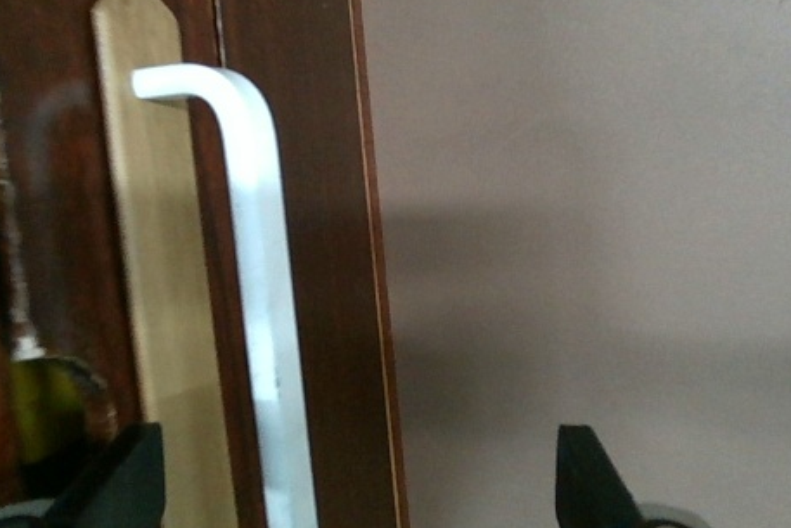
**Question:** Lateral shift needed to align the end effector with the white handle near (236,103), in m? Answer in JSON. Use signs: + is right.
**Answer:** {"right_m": -0.028}

